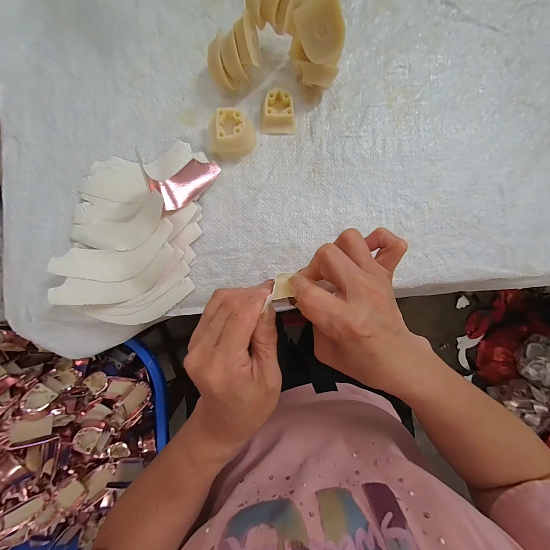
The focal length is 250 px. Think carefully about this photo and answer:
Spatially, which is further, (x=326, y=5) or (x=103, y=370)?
(x=103, y=370)

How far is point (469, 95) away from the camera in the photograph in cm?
29.8

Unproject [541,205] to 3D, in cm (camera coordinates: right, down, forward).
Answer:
(31.5, -8.2, 29.6)

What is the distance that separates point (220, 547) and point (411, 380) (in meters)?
0.172

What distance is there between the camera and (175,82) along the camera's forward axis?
0.901 feet

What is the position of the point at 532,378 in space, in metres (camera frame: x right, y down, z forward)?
(0.918, 0.369, 0.894)

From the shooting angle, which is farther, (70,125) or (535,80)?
(535,80)

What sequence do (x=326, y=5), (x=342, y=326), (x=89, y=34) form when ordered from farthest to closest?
(x=89, y=34), (x=326, y=5), (x=342, y=326)

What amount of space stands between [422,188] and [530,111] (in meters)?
0.169

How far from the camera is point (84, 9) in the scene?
268 millimetres

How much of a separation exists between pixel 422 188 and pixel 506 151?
11.4 centimetres

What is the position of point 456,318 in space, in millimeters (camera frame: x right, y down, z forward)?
(746, 177, 1033)

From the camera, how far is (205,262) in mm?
266

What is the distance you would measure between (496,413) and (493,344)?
105.1cm

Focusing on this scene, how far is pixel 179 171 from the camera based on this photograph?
25.6 centimetres

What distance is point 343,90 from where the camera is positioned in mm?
289

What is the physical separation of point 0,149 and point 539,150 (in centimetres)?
60.5

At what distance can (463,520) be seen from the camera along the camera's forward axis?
16.9cm

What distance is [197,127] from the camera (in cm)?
27.5

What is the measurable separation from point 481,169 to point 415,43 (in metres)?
0.167

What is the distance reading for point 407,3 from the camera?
0.982ft

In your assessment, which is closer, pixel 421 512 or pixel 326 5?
pixel 421 512

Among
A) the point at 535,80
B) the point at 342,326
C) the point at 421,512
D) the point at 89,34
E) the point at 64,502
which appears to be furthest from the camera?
the point at 64,502
